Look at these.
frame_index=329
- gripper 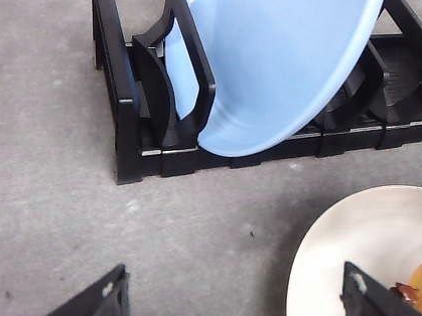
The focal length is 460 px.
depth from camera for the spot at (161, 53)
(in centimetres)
35.9
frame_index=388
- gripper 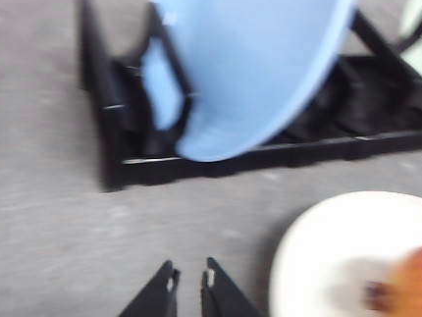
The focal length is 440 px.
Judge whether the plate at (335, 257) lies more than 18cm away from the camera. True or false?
True.
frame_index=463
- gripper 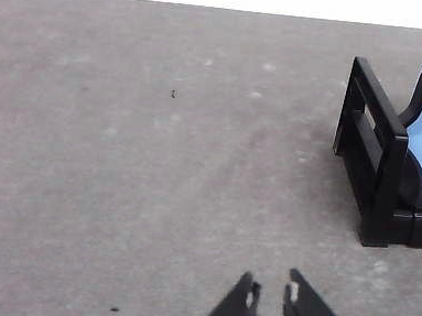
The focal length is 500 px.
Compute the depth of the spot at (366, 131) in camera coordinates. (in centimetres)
34.5
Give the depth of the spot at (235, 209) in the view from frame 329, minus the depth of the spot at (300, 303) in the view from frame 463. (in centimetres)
20.7
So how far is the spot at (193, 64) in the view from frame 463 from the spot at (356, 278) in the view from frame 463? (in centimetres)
31.9
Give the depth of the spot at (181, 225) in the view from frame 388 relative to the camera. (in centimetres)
30.5
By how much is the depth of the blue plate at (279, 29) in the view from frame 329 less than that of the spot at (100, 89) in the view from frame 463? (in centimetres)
18.1
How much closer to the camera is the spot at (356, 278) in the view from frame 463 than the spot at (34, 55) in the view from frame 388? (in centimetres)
10.5
